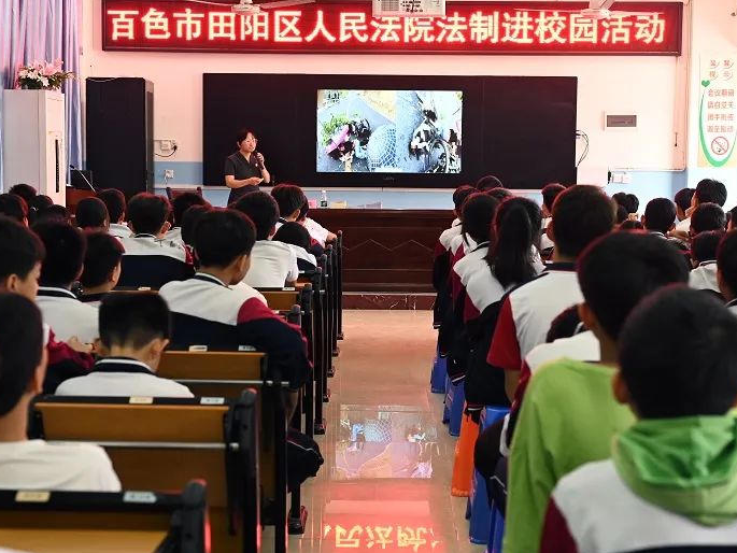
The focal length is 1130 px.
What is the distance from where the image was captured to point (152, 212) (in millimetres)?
5271

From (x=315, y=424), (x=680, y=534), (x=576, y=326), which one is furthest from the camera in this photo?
(x=315, y=424)

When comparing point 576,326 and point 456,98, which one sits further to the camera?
point 456,98

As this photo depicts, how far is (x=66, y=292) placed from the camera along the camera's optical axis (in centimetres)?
334

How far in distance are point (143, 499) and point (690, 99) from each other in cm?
1055

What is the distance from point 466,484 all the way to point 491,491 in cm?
154

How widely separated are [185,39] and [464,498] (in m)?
8.18

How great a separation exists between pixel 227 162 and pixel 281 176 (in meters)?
1.59

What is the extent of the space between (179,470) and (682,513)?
130 centimetres

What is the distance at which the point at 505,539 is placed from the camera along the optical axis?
6.13 feet

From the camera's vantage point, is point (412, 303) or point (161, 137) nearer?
point (412, 303)

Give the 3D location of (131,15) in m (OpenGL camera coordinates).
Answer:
(-2.38, 2.62, -11.35)

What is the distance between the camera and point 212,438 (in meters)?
2.34

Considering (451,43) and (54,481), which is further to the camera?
(451,43)

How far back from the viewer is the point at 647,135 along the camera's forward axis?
11650 millimetres

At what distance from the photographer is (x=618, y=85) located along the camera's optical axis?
456 inches

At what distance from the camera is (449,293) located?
5816mm

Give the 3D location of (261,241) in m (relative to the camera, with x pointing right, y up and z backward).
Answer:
(-0.47, 0.15, -4.98)

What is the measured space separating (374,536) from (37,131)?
6128mm

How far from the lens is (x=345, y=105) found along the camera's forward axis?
11.5 meters

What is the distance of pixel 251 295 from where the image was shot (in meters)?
3.43

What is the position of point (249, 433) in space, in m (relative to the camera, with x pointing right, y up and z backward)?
(-0.24, -0.32, -2.30)

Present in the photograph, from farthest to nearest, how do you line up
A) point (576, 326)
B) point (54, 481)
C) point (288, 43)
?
point (288, 43) > point (576, 326) > point (54, 481)
